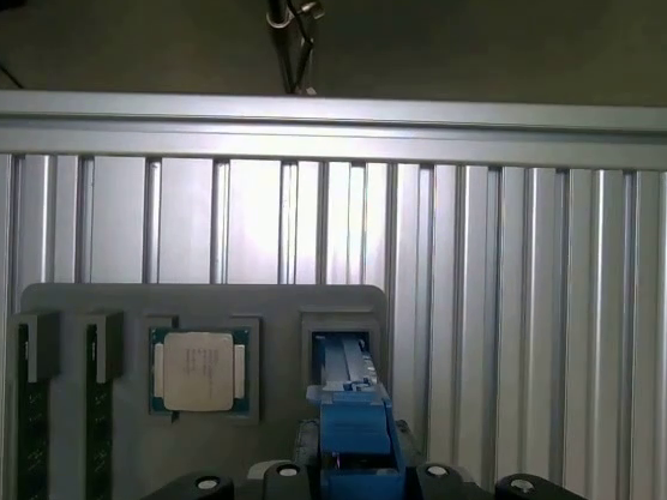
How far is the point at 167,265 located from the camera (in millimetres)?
265

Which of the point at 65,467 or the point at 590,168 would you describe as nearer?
the point at 65,467

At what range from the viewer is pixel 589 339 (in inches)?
10.97

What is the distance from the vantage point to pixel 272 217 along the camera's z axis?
0.885ft

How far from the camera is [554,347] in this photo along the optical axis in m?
0.278

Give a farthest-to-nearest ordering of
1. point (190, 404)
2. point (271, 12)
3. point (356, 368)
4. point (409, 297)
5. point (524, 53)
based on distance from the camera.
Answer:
point (524, 53) > point (271, 12) > point (409, 297) > point (190, 404) > point (356, 368)

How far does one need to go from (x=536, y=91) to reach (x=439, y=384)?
3.438 feet

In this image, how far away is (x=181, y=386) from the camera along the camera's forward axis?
24.6 centimetres

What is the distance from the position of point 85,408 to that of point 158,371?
3.9 cm

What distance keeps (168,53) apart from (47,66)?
286 millimetres

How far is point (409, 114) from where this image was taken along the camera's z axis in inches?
10.84

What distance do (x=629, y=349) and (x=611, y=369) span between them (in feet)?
0.053

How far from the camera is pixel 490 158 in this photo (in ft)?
0.911

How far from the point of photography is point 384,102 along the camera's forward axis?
27.5 cm

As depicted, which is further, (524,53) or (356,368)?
(524,53)

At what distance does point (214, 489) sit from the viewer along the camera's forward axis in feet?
0.291

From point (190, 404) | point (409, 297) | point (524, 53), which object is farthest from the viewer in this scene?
point (524, 53)

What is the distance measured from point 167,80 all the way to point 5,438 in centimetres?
99.3

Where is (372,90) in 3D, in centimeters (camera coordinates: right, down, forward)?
(8.9, -36.8, 109.3)

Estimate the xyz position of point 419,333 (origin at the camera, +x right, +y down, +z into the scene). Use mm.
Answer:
(49, 48, 274)

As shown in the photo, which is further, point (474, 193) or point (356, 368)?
point (474, 193)

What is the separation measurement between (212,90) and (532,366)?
101.2 cm

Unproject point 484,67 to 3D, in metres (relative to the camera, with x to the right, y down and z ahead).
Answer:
(0.352, -0.427, 1.115)
